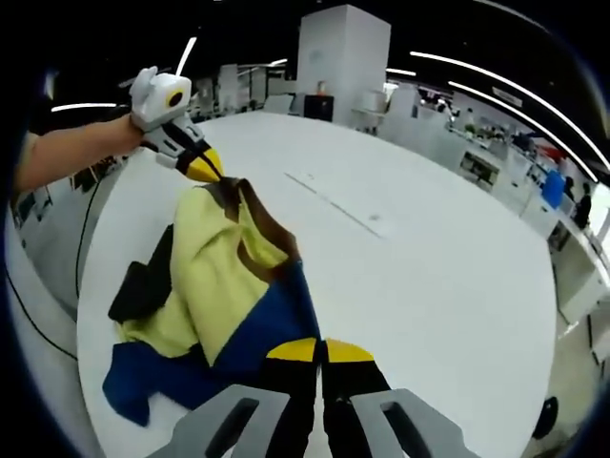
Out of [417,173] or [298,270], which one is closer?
[298,270]

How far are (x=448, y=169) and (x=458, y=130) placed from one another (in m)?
4.708

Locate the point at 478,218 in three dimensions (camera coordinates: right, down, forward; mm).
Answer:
(434, -65, 401)

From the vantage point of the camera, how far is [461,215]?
402 millimetres

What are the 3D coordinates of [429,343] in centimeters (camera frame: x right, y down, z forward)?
(13.4, 11.7, 18.8)

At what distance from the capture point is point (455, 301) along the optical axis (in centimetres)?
22.9

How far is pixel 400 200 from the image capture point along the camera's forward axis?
0.417 meters

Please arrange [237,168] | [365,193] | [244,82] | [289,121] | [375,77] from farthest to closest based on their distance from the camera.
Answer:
[244,82] > [375,77] > [289,121] > [237,168] > [365,193]

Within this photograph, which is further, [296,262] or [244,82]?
[244,82]

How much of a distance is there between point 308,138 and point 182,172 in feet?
2.131

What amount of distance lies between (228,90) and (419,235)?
5773mm

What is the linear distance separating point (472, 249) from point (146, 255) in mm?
607

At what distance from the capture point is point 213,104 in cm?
381.3

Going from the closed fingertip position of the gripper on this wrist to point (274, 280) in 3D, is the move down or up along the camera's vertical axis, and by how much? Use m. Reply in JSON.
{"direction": "up", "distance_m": 0.027}

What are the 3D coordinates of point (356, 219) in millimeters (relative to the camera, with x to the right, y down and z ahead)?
(75, -42, 352)

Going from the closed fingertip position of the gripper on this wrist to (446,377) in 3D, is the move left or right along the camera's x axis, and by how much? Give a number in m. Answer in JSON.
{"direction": "right", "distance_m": 0.137}

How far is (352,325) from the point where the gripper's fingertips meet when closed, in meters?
0.094

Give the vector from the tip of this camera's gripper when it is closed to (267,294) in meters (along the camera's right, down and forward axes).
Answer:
(-0.046, -0.018, 0.017)

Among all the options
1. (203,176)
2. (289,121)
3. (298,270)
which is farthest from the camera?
(289,121)

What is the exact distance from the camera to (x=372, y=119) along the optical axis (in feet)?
8.013

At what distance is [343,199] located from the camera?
1.309 feet

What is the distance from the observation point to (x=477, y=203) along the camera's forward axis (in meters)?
0.467

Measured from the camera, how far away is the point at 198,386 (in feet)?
0.413

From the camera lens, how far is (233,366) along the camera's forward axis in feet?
0.389

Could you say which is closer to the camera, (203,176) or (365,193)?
(203,176)

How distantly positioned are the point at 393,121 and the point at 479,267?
83.2cm
